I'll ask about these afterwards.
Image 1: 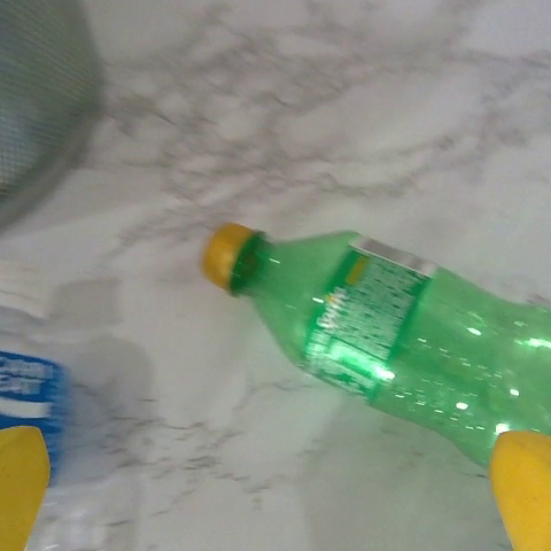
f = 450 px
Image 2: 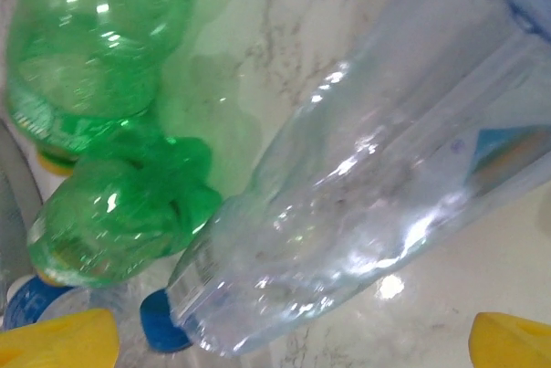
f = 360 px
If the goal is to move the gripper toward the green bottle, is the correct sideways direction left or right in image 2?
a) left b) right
a) left
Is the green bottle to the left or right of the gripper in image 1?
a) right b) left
a) right
